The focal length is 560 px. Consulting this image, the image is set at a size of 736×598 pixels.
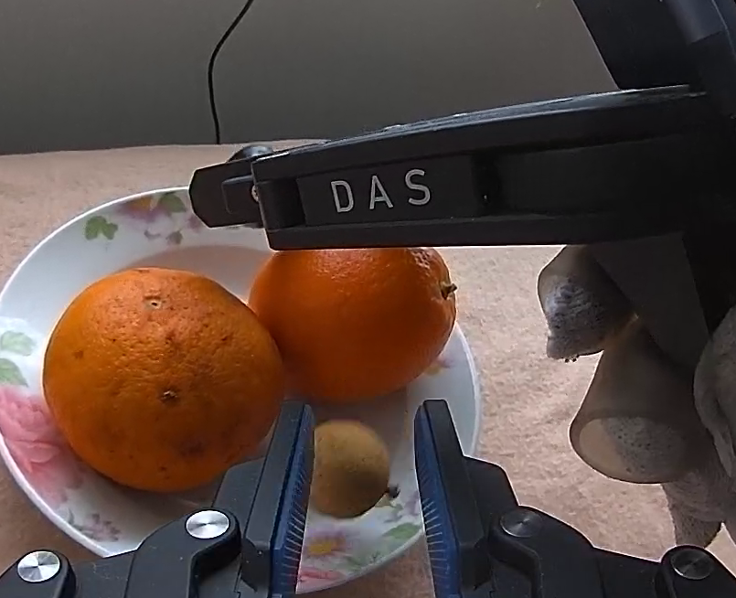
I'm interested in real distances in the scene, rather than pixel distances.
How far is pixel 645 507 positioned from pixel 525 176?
206mm

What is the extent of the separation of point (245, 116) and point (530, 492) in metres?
0.391

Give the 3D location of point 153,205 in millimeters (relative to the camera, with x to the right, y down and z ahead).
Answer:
(-94, -40, 231)

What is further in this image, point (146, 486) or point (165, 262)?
point (165, 262)

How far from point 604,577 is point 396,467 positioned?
0.120m

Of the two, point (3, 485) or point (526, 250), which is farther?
point (526, 250)

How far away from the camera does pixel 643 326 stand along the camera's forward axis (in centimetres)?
10.0

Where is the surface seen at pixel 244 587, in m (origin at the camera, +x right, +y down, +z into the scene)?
(-0.018, 0.042, 0.072)

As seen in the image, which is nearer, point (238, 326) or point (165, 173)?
point (238, 326)

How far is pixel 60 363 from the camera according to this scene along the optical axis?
0.140 meters

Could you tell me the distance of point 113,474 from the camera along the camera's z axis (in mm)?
142

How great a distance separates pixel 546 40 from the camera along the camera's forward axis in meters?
0.557

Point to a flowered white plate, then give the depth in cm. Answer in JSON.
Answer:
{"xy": [10, 347], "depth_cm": 16.3}

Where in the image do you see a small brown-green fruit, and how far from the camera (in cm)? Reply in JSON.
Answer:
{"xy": [348, 467], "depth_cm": 14.8}

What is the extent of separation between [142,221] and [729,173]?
0.219 m

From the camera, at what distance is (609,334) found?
0.107 meters

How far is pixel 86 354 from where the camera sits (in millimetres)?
138

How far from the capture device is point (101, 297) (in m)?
0.150

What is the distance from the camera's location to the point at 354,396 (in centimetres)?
18.9
